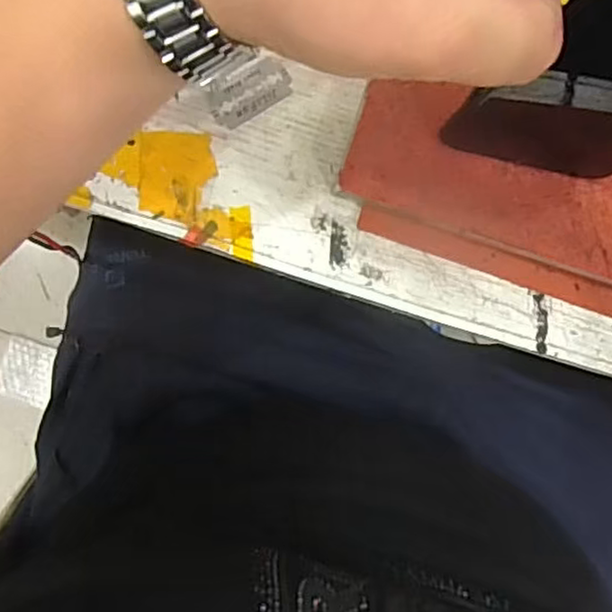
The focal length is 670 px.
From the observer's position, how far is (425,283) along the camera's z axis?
1.057 ft

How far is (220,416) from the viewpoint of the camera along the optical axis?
459 millimetres

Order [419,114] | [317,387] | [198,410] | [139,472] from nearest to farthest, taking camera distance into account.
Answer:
1. [419,114]
2. [139,472]
3. [198,410]
4. [317,387]

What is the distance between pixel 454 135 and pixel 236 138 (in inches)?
3.95

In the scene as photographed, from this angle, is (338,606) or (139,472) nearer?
(338,606)

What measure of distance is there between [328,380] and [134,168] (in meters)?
0.252

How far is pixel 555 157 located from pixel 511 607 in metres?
0.189

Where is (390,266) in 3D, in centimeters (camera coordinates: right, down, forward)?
(3.9, -2.0, 32.0)

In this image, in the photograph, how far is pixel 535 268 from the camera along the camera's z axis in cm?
32.4

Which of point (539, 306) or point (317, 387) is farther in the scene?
point (317, 387)

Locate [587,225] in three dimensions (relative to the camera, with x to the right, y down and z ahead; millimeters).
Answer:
(122, -37, 299)

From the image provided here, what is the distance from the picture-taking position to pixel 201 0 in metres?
0.158

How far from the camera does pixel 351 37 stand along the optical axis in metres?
0.153

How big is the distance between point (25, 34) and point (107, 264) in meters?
0.340

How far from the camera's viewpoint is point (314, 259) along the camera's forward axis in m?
0.316

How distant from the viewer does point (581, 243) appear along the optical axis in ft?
0.979

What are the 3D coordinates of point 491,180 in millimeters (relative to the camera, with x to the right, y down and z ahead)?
(81, -56, 294)

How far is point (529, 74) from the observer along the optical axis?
0.557ft

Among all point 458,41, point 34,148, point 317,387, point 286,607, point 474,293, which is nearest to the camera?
point 458,41

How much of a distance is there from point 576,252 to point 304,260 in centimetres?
11.8

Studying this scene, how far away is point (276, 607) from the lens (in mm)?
238

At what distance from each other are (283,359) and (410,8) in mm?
374
